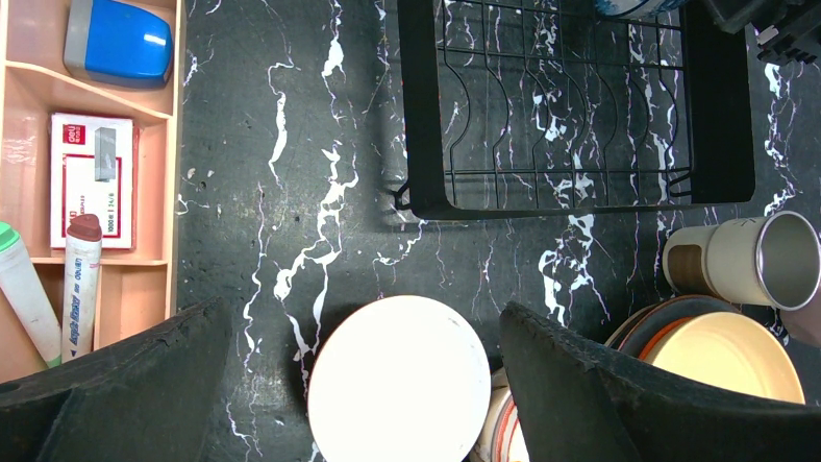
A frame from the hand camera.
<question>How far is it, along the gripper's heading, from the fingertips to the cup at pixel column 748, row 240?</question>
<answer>Measured along the approach axis, the fingertips are short of the cup at pixel column 748, row 240 by 15 centimeters.</answer>
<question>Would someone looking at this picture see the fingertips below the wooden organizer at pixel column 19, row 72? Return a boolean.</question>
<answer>True.</answer>
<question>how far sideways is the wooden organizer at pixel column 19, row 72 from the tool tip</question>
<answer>Lining my fingers up with the wooden organizer at pixel column 19, row 72 takes a sideways move of 14 centimeters left.</answer>
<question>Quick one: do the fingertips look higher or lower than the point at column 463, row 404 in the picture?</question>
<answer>The fingertips are higher in the picture.</answer>
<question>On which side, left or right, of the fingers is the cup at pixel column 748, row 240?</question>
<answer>In this image, the cup at pixel column 748, row 240 sits on the gripper's right.</answer>
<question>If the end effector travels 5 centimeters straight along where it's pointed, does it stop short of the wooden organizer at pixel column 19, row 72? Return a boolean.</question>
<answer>True</answer>
